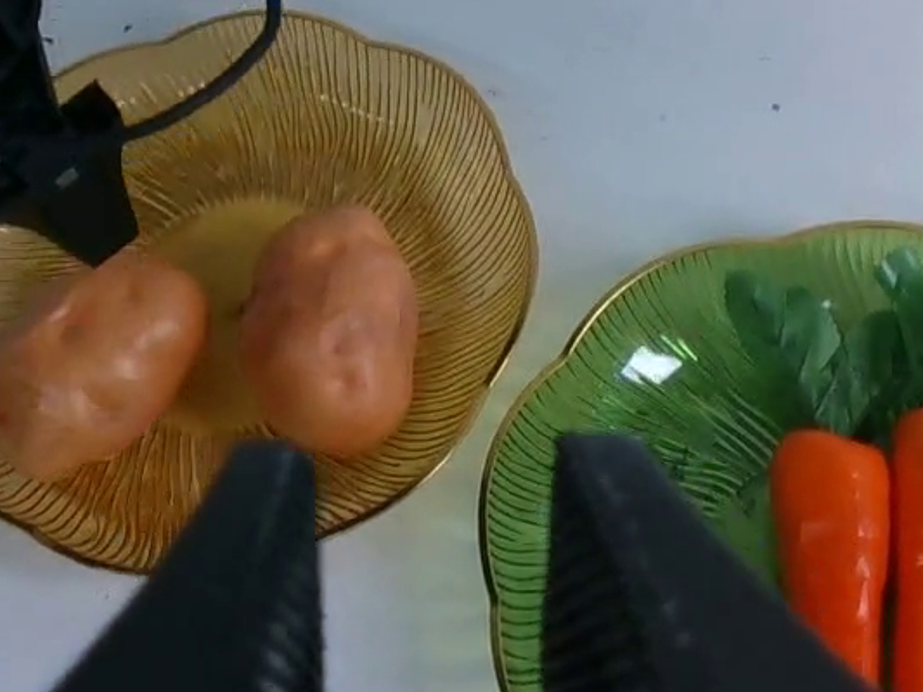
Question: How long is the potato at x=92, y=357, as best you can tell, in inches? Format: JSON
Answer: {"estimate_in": 3.4}

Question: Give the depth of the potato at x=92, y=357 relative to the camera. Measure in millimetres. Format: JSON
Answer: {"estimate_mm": 534}

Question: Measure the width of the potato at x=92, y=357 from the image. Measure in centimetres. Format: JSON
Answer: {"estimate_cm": 5.9}

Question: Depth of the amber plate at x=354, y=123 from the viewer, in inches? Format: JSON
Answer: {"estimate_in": 25.2}

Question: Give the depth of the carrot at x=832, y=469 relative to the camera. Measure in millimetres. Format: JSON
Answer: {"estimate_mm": 473}

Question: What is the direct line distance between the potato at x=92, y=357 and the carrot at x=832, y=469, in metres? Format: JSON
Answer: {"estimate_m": 0.241}

